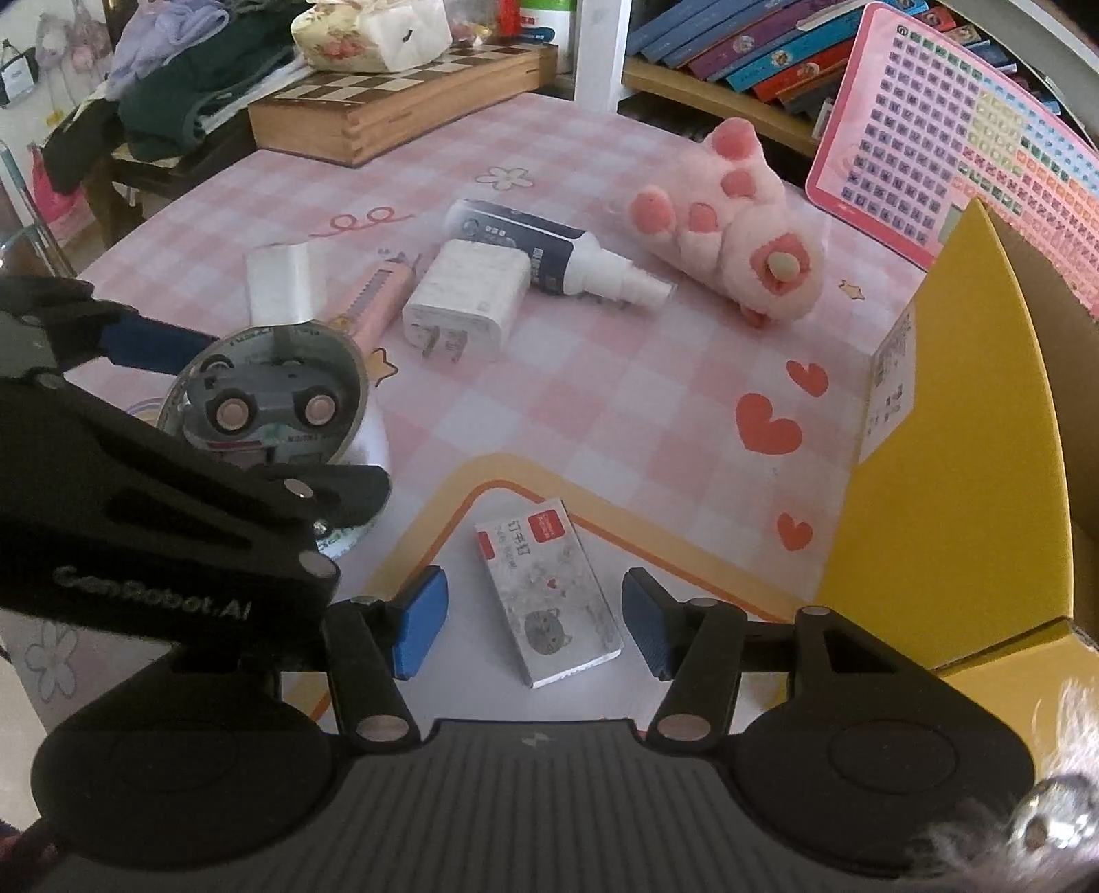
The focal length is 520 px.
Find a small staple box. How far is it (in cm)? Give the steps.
Pixel: (549, 590)
Opposite edges: (502, 608), (594, 575)
Apparent span = sqrt((594 - 502)^2 + (608 - 575)^2) = 98 px
Physical span: about 3.0 cm
Distance = focal length * physical span / apparent span = 520 * 3.0 / 98 = 15.9 cm
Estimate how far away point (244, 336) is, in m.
0.156
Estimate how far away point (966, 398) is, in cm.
11.6
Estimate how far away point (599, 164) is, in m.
0.333
